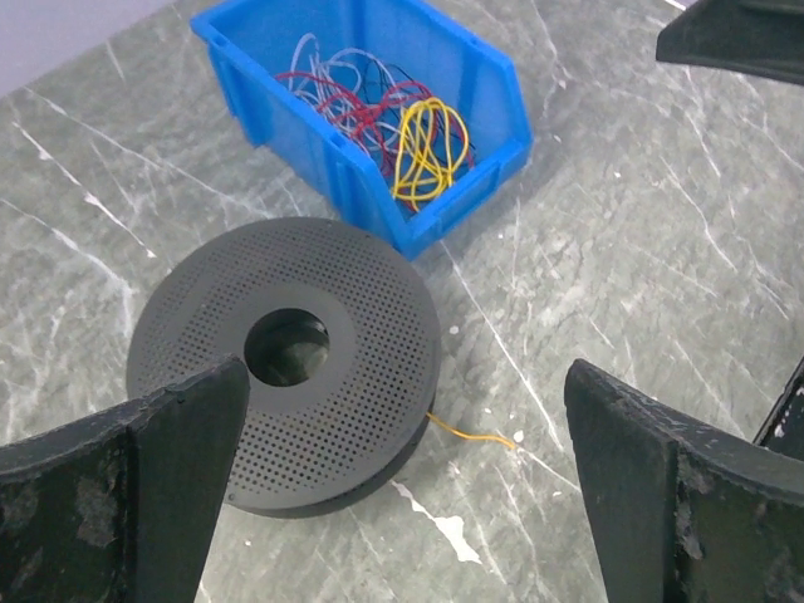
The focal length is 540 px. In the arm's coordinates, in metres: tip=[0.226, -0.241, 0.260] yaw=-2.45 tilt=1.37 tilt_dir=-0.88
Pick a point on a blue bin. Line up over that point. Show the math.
Blue bin: at (253, 30)
Going straight down, the gripper lands at: (402, 502)
Offset right in the picture ≈ -0.137 m
Offset up in the picture ≈ 0.356 m
Picture right, in the arm's axes = (cos(yaw), sin(yaw)) = (cos(-2.45), sin(-2.45)) = (-0.770, -0.638)
Picture up, in the arm's axes = (-sin(yaw), cos(yaw)) = (0.638, -0.770)
Move = offset right × picture right + offset up × picture up = -0.137 × (-0.770, -0.638) + 0.356 × (0.638, -0.770) = (0.333, -0.187) m
Target = tip + move = (0.226, -0.241) + (0.333, -0.187) = (0.559, -0.428) m
Distance to move = √(0.333² + (-0.187)²) = 0.382 m
Lined up before moving (within 0.02 m)? 0.382 ≥ 0.02, so no
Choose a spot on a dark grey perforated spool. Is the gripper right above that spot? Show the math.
Dark grey perforated spool: at (304, 273)
Going straight down, the gripper lands at: (402, 502)
Offset right in the picture ≈ -0.073 m
Offset up in the picture ≈ 0.138 m
Picture right, in the arm's axes = (cos(yaw), sin(yaw)) = (cos(-2.45), sin(-2.45)) = (-0.770, -0.638)
Picture up, in the arm's axes = (-sin(yaw), cos(yaw)) = (0.638, -0.770)
Move = offset right × picture right + offset up × picture up = -0.073 × (-0.770, -0.638) + 0.138 × (0.638, -0.770) = (0.144, -0.060) m
Target = tip + move = (0.226, -0.241) + (0.144, -0.060) = (0.370, -0.301) m
Distance to move = √(0.144² + (-0.060)²) = 0.156 m
Lined up (within 0.02 m)? 0.156 ≥ 0.02, so no
